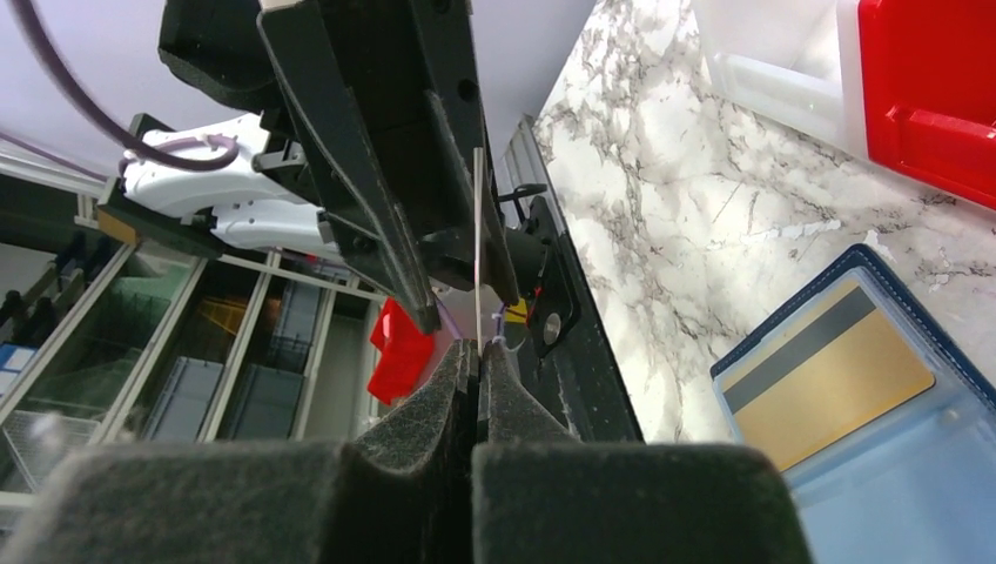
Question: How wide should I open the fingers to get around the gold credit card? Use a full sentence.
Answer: Width-wise, the gold credit card comes in at 5.5 cm.

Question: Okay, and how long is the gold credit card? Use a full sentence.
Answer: The overall length of the gold credit card works out to 8.3 cm.

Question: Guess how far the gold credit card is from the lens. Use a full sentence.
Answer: The estimated depth of the gold credit card from the camera is 21.5 cm.

